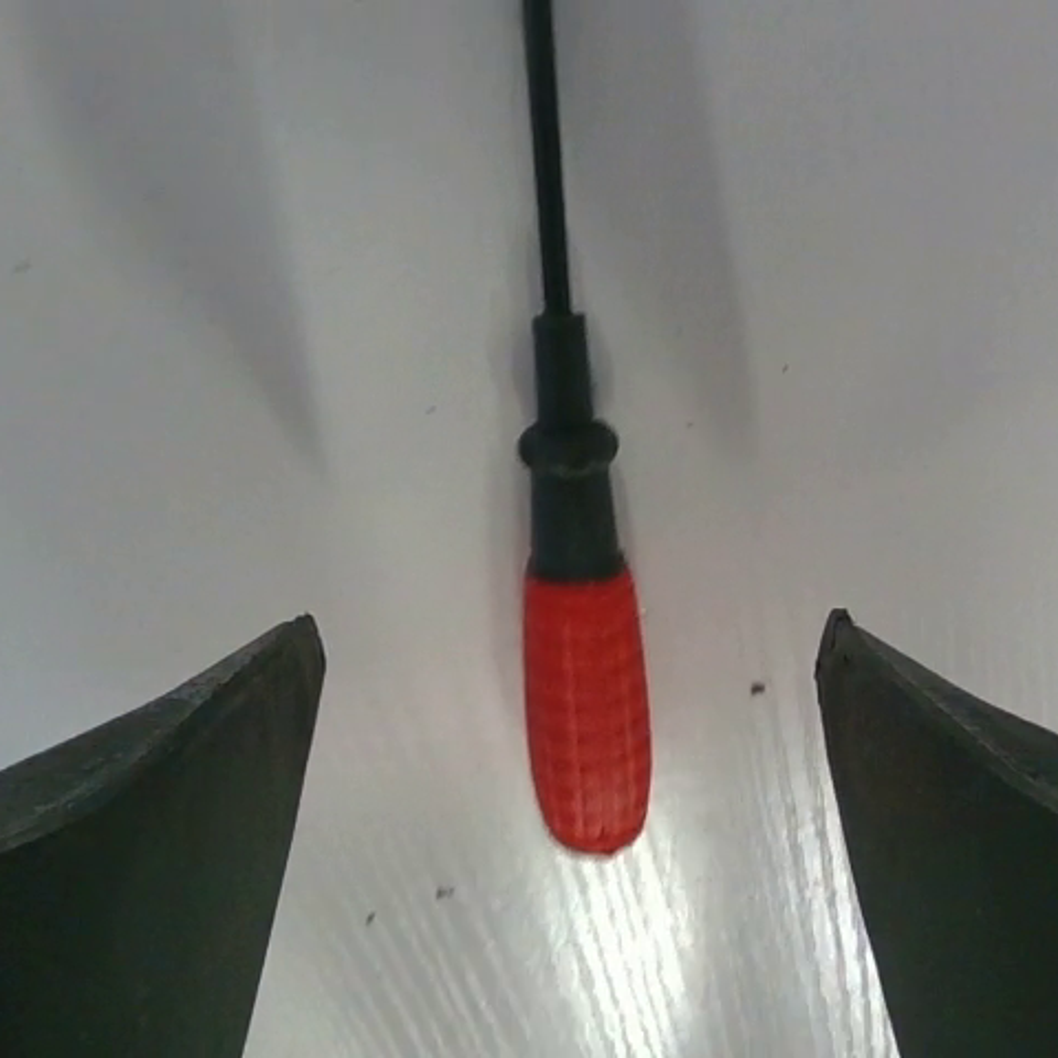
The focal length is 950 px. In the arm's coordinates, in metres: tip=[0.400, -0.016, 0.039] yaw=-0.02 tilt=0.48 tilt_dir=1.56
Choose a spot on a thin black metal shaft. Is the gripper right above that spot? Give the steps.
Thin black metal shaft: pixel (549, 177)
Going straight down, the gripper lands at: (569, 605)
Offset right in the picture ≈ -0.003 m
Offset up in the picture ≈ 0.066 m
Picture right, in the arm's axes = (cos(yaw), sin(yaw)) = (cos(-0.02), sin(-0.02)) = (1.000, -0.020)
Picture up, in the arm's axes = (-sin(yaw), cos(yaw)) = (0.020, 1.000)
Move = offset right · picture right + offset up · picture up = -0.003 · (1.000, -0.020) + 0.066 · (0.020, 1.000) = (-0.002, 0.066) m
Target = tip + move = (0.400, -0.016) + (-0.002, 0.066) = (0.398, 0.050) m
Length of the move = √((-0.002)² + 0.066²) = 0.066 m
Lined up (within 0.02 m)? 0.066 ≥ 0.02, so no
